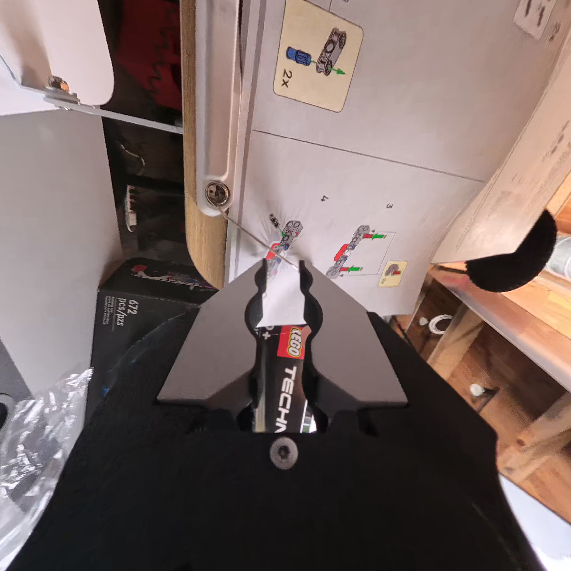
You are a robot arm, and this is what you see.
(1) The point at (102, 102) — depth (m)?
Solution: 0.229 metres
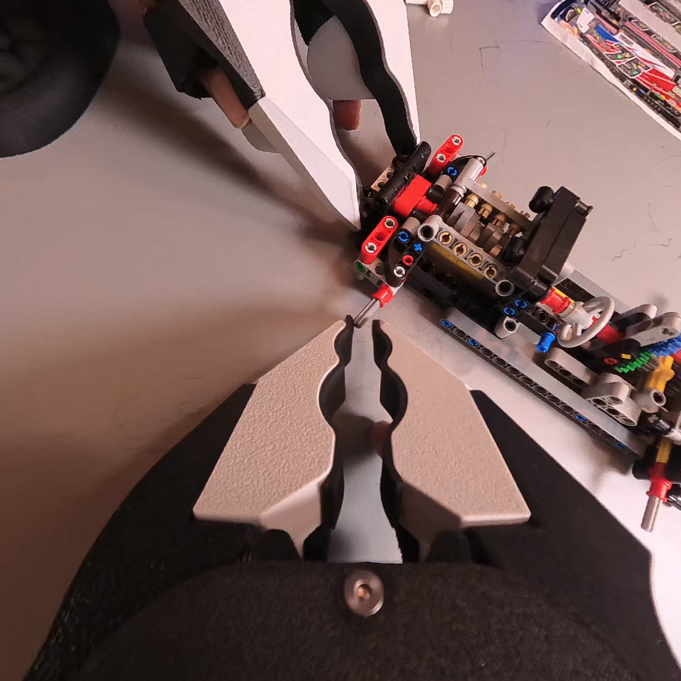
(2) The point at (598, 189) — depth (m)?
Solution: 0.212 metres
